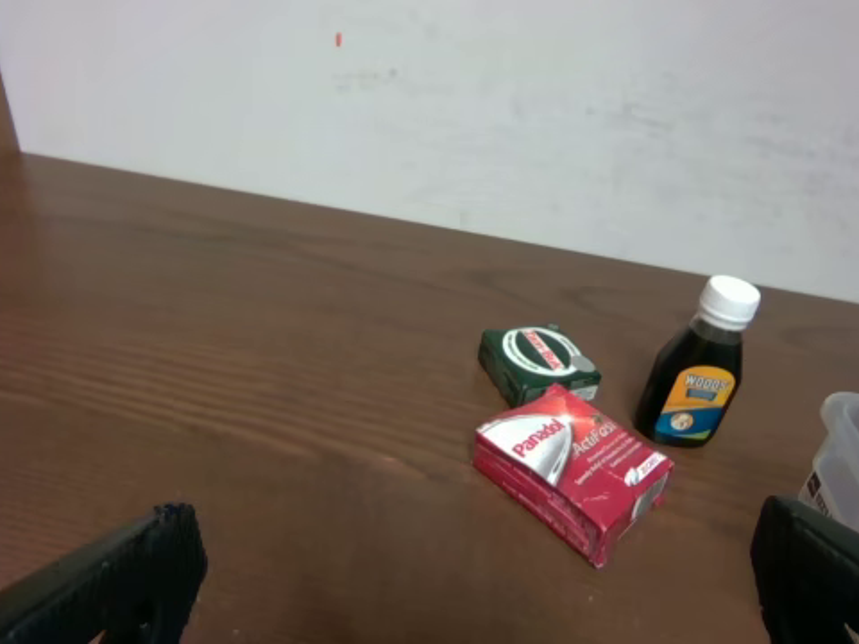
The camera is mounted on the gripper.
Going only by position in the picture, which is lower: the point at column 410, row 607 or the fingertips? The point at column 410, row 607
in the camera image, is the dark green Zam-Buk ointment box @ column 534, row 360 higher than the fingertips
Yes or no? Yes
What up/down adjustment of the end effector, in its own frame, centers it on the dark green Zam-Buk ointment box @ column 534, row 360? Down by 121 millimeters
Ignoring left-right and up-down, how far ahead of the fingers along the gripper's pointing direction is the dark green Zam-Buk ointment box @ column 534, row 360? Approximately 267 millimeters
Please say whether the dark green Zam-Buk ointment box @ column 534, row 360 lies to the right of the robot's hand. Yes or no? Yes
